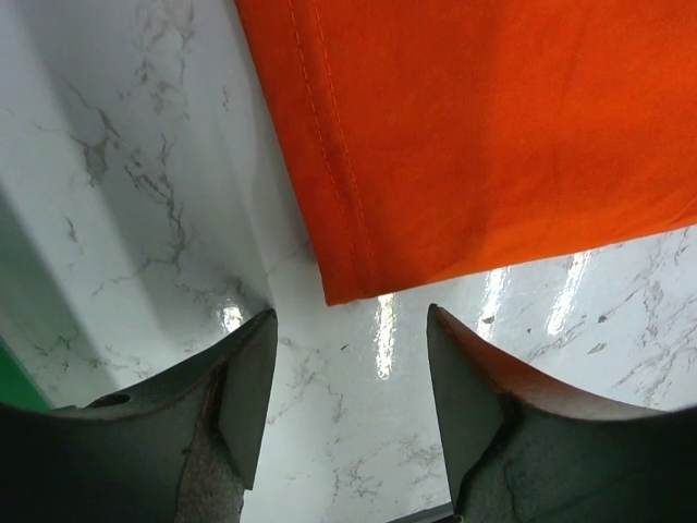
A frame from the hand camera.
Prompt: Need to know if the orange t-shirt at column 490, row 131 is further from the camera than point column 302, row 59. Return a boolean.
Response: true

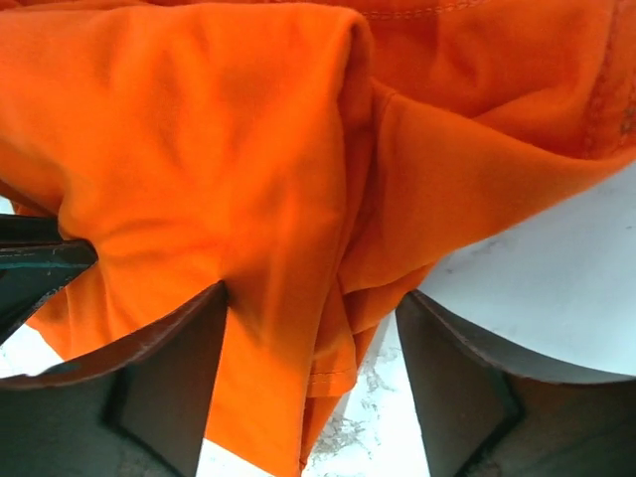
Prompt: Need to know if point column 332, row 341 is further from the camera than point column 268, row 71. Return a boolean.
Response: true

